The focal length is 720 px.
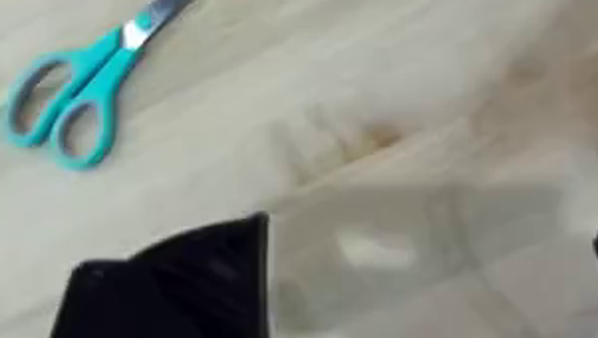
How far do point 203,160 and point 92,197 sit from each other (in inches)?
3.13

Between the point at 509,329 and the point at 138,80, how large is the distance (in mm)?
285

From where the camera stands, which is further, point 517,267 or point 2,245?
point 2,245

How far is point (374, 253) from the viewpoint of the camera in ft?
1.486

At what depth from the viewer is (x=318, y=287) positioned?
454mm

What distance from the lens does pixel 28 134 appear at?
47.9cm

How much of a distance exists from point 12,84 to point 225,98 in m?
0.150

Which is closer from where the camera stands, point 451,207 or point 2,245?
point 451,207

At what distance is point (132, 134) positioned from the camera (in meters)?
0.479

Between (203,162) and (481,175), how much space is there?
176 mm

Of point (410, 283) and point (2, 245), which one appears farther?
point (2, 245)

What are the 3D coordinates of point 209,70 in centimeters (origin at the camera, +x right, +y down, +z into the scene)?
(-5.9, -6.5, 47.7)

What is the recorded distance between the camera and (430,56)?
1.516 ft

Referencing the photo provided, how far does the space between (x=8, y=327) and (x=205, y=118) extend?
0.628ft

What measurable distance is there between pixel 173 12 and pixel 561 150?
26.1cm

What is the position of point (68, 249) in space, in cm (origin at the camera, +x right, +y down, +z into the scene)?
(-15.3, 5.4, 47.5)

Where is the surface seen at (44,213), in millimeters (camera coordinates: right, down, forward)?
(-171, 30, 480)

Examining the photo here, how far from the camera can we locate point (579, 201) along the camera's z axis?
1.452ft

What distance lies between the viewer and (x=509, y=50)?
45.7 cm

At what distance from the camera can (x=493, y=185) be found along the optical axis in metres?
0.449

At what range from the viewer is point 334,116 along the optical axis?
465 mm
